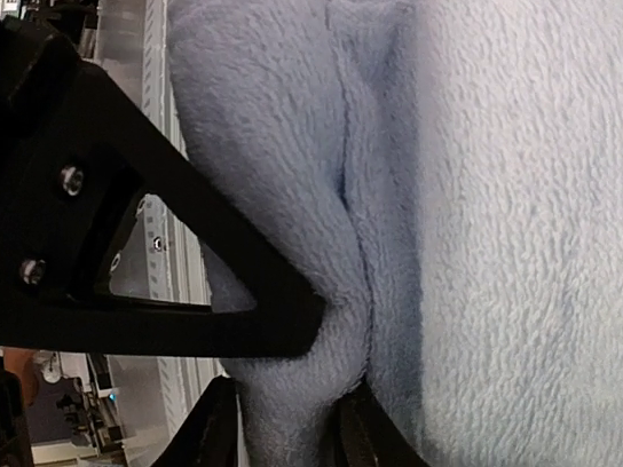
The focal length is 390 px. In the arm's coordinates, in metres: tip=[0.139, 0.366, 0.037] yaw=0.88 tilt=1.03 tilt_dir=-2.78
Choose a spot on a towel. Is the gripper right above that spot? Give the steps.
Towel: pixel (427, 132)
Going straight down, the gripper lands at: (285, 391)
Gap right in the picture ≈ 0.032 m
Gap up in the picture ≈ 0.064 m
Picture right, in the arm's axes = (cos(yaw), sin(yaw)) = (cos(0.88), sin(0.88)) = (0.637, 0.771)
Picture up, in the arm's axes = (-sin(yaw), cos(yaw)) = (-0.771, 0.637)
Move = gap right × picture right + gap up × picture up = 0.032 × (0.637, 0.771) + 0.064 × (-0.771, 0.637) = (-0.029, 0.065) m
Target = tip + move = (0.139, 0.366) + (-0.029, 0.065) = (0.110, 0.431) m
Distance to move = √((-0.029)² + 0.065²) = 0.071 m
Lined up (within 0.02 m)? 0.071 ≥ 0.02, so no
